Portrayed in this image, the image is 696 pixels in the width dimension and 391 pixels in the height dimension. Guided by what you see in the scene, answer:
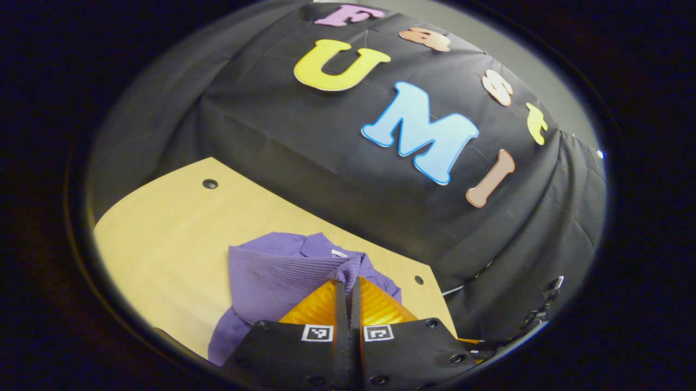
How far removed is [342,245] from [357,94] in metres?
0.636

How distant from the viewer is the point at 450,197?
66.0cm

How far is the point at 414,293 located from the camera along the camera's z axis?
53.1cm

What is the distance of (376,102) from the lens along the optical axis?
54.7 centimetres

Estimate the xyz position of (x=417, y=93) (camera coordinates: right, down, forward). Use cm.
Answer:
(26.9, -46.1, 51.4)

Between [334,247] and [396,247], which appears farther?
[396,247]

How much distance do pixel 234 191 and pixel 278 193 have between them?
224 mm

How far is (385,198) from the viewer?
2.255 feet

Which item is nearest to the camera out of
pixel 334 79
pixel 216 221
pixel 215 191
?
pixel 216 221

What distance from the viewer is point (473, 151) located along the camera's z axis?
0.566m

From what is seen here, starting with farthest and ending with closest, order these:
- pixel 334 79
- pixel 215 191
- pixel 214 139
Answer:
pixel 214 139, pixel 334 79, pixel 215 191

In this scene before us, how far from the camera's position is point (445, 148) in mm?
570

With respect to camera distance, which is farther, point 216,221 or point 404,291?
point 404,291

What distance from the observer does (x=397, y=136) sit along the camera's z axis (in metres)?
0.577

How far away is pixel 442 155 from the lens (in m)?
0.582

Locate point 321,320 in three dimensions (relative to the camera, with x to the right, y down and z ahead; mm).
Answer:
(-15, 78, 75)

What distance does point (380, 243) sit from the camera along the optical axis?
783 millimetres

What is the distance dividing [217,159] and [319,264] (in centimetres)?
88.1

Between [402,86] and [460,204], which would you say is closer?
[402,86]

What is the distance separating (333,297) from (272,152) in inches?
27.24

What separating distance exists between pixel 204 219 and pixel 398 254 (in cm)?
76.6

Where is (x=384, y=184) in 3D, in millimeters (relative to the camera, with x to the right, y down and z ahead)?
(143, -65, 662)

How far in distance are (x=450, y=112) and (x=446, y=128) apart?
0.088m
